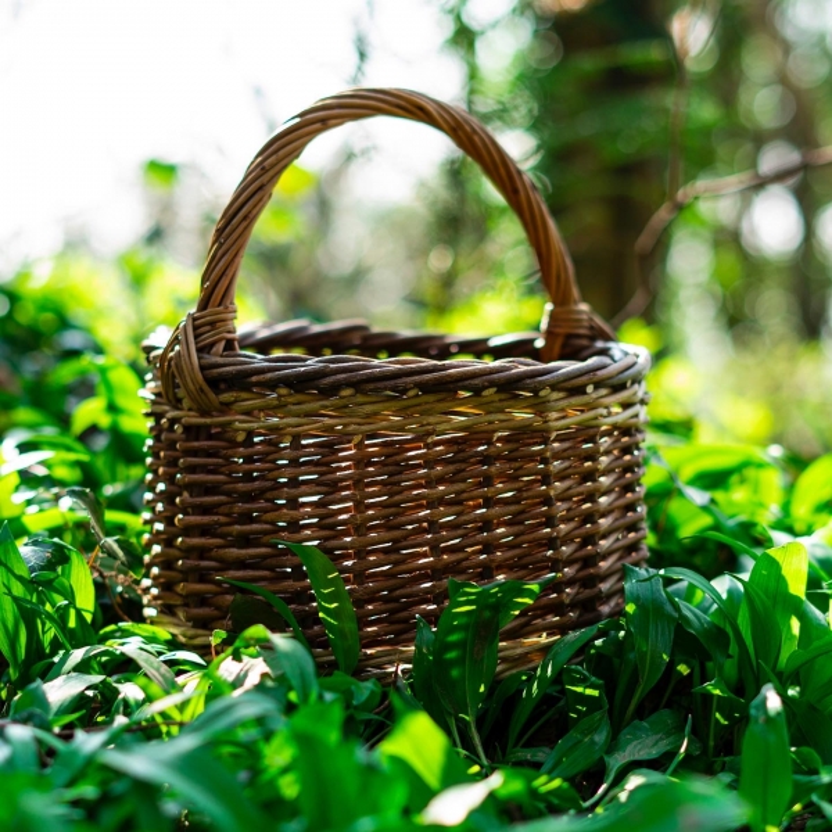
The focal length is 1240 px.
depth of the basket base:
777 mm
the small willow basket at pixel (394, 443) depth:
770 mm
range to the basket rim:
750 mm
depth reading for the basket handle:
815 mm
